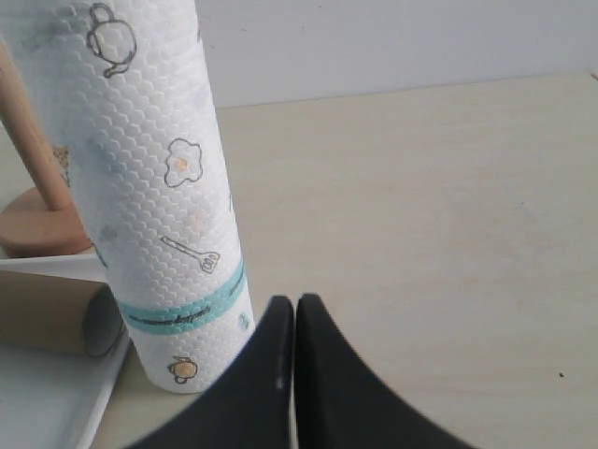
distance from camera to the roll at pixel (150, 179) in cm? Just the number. 21.2
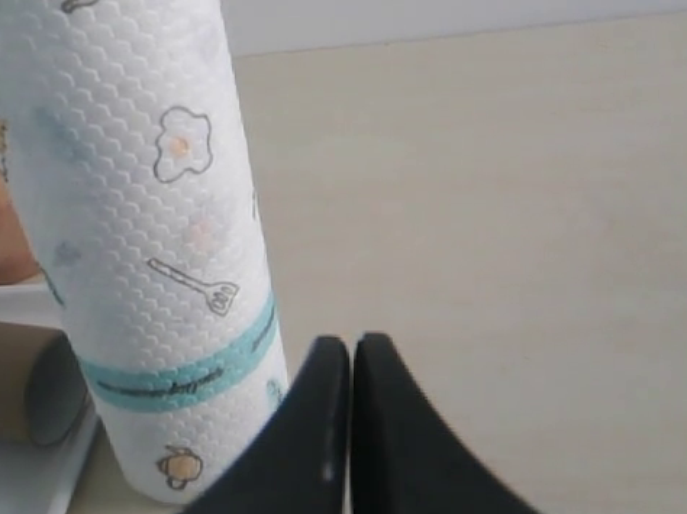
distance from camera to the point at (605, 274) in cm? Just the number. 37.8
